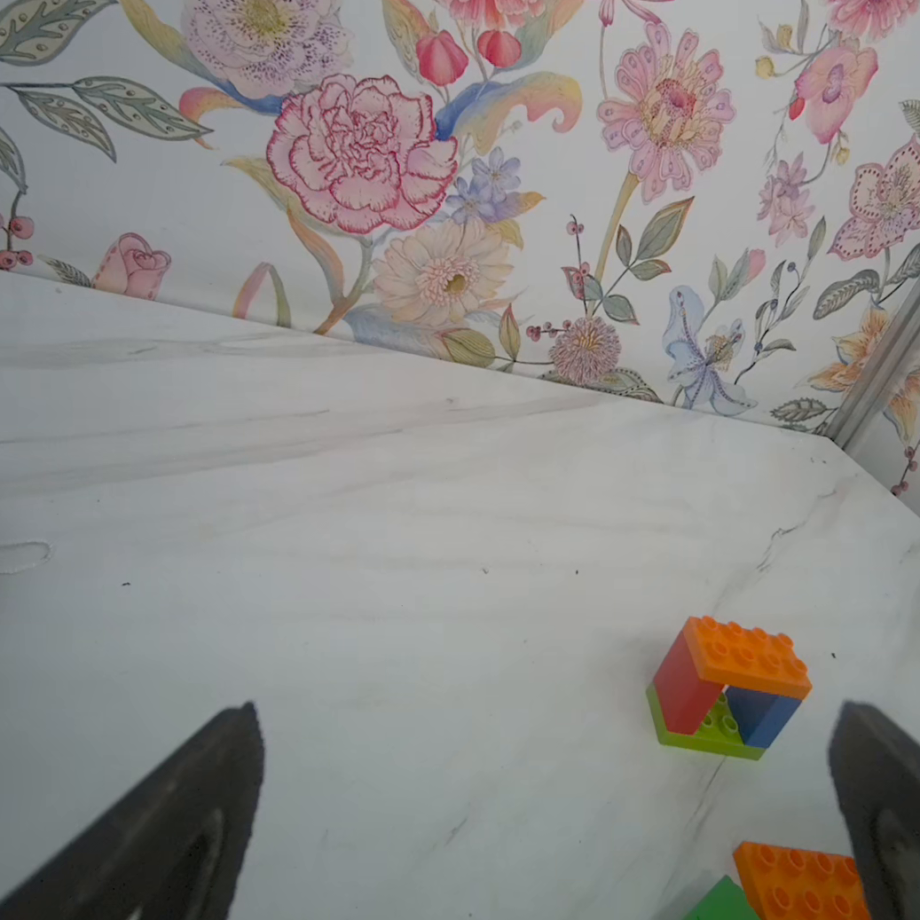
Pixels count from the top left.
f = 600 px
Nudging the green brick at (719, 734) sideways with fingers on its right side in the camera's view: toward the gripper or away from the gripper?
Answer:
toward the gripper
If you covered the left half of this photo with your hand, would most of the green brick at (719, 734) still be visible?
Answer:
yes
